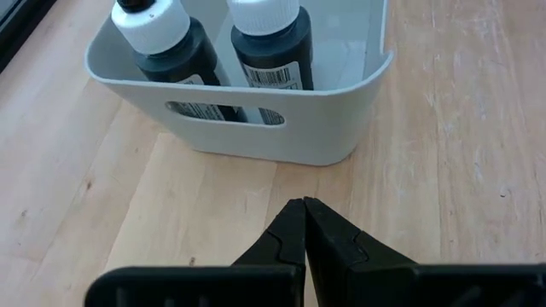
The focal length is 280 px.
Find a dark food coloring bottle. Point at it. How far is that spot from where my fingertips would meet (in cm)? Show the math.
Where the fingertips would meet: at (300, 205), depth ≈ 11.0 cm
Dark food coloring bottle: at (271, 39), depth ≈ 10.9 cm
Ahead = object depth − fingertip depth = 10.9 − 11.0 = -0.1 cm
Right of the fingertips ≈ -1.1 cm
Down from the fingertips ≈ -6.5 cm
Distance = √(ahead² + right² + down²) = √((-0.1)² + (-1.1)² + (-6.5)²) = 6.6 cm
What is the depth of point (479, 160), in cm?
15.5
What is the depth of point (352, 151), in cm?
17.1
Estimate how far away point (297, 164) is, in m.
0.174
